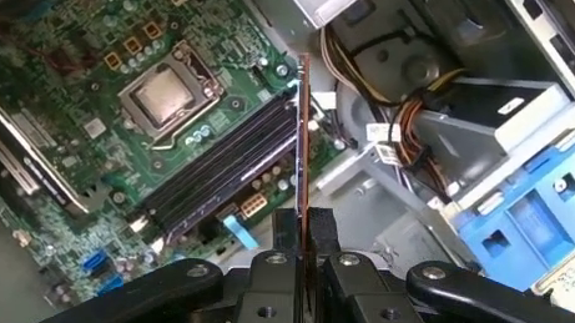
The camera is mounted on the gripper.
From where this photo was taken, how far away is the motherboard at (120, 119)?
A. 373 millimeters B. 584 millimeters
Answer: A. 373 millimeters
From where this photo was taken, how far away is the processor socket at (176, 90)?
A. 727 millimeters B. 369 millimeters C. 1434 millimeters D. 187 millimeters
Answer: B. 369 millimeters
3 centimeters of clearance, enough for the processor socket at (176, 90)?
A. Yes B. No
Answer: B. No
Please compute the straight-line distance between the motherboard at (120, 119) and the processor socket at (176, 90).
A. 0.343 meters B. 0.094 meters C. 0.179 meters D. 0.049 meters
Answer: D. 0.049 meters
